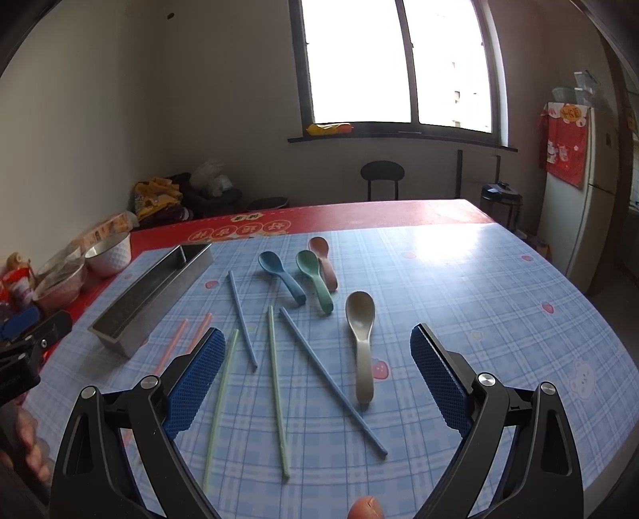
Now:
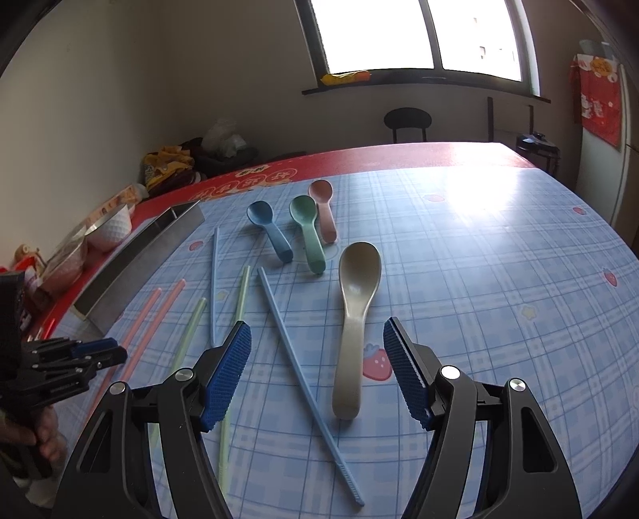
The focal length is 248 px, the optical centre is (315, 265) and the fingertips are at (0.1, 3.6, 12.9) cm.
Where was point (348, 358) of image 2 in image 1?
[363, 366]
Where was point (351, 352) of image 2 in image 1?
[364, 362]
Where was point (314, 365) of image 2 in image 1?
[337, 373]
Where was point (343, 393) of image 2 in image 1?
[363, 386]
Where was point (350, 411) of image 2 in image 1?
[368, 398]
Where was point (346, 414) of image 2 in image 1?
[365, 400]
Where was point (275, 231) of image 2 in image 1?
[290, 279]
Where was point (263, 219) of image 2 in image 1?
[274, 268]
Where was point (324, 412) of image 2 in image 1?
[350, 401]
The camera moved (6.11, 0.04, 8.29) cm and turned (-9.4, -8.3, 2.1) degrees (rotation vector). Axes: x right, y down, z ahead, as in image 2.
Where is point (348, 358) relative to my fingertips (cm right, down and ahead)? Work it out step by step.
In image 1: (363, 366)
Lens distortion: too large to triangulate
Estimated depth: about 13.9 cm
Right of the camera: about 2.0 cm
Down from the camera: about 5.6 cm
From the fingertips = (right, down, depth) - fingertips = (2.0, 5.6, 13.9) - (0.1, 3.6, 12.9) = (1.9, 2.0, 1.0) cm
Would closing now pinch that exact spot? no
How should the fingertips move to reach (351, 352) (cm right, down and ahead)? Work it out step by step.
In image 1: (364, 362)
Lens distortion: too large to triangulate
Estimated depth: about 14.1 cm
Right of the camera: about 2.2 cm
Down from the camera: about 5.2 cm
From the fingertips = (right, down, depth) - fingertips = (2.2, 5.2, 14.1) - (0.1, 3.6, 12.9) = (2.1, 1.6, 1.2) cm
Would closing now pinch that exact spot? no
